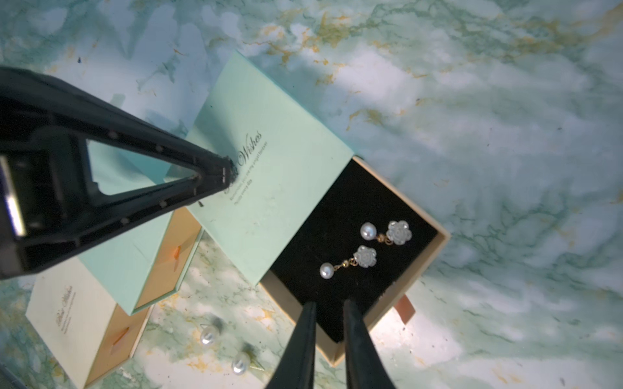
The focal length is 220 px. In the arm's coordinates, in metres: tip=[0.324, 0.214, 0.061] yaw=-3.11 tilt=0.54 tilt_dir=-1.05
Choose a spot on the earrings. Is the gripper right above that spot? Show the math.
Earrings: pixel (366, 257)
Going straight down, the gripper lands at: (338, 286)
Gap right in the image: about 0.016 m
Gap up in the image: about 0.018 m
Image right, in the arm's axes = (cos(yaw), sin(yaw)) = (cos(-3.11), sin(-3.11)) = (-1.000, -0.032)
Image up, in the arm's axes = (-sin(yaw), cos(yaw)) = (0.032, -1.000)
Move = gap right * image right + gap up * image up = 0.016 * (-1.000, -0.032) + 0.018 * (0.032, -1.000) = (-0.015, -0.019) m
Target = tip + move = (0.324, 0.214) + (-0.015, -0.019) = (0.309, 0.195) m
Length of the move = sqrt((-0.015)^2 + (-0.019)^2) = 0.024 m
Lined up (within 0.02 m)? 0.024 >= 0.02, so no
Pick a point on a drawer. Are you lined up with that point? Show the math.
Drawer: pixel (424, 256)
Going straight down, the gripper lands at: (338, 286)
Gap right in the image: about 0.043 m
Gap up in the image: about 0.022 m
Image right, in the arm's axes = (cos(yaw), sin(yaw)) = (cos(-3.11), sin(-3.11)) = (-1.000, -0.032)
Image up, in the arm's axes = (-sin(yaw), cos(yaw)) = (0.032, -1.000)
Move = gap right * image right + gap up * image up = 0.043 * (-1.000, -0.032) + 0.022 * (0.032, -1.000) = (-0.042, -0.023) m
Target = tip + move = (0.324, 0.214) + (-0.042, -0.023) = (0.282, 0.191) m
Length of the move = sqrt((-0.042)^2 + (-0.023)^2) = 0.048 m
Lined up (within 0.02 m)? 0.048 >= 0.02, so no
